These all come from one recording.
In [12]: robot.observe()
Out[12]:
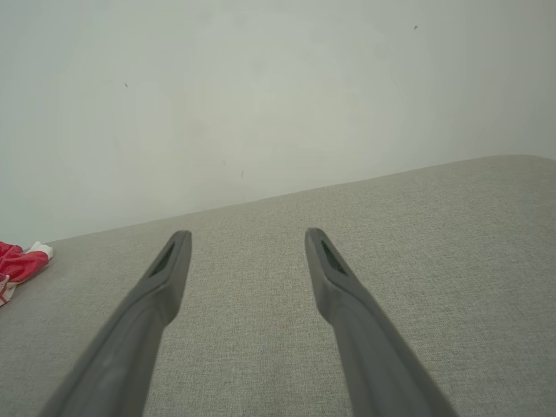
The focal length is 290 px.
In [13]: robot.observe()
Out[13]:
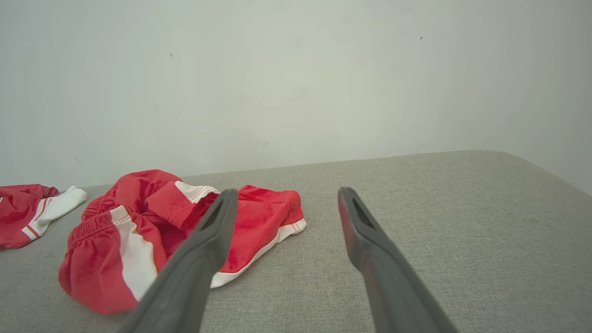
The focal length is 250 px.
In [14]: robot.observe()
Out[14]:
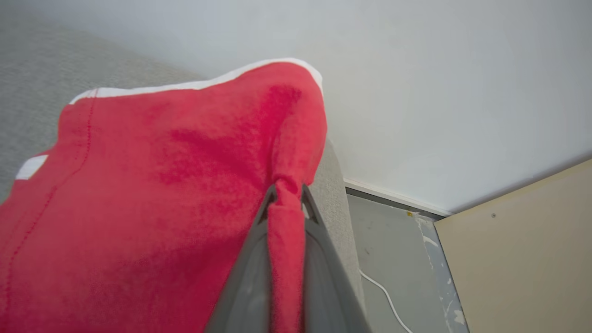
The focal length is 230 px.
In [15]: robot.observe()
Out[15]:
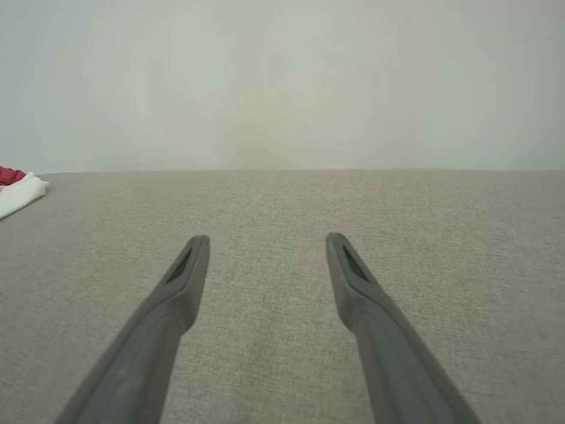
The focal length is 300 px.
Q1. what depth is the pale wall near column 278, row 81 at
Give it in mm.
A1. 492 millimeters

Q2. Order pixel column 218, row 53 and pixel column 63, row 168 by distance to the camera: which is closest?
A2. pixel column 218, row 53

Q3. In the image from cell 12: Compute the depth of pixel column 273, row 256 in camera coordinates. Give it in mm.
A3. 315 millimeters

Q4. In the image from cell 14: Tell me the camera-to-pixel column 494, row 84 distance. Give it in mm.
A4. 402 millimeters

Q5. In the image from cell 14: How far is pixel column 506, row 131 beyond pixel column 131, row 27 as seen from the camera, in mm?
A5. 175 millimeters

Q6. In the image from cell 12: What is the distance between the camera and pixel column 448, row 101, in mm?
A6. 581 millimeters

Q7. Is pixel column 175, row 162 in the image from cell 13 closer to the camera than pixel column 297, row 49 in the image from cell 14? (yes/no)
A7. no

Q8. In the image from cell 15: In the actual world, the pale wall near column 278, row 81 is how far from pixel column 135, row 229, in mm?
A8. 344 millimeters

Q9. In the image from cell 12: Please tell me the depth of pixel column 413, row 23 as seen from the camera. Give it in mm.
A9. 533 millimeters

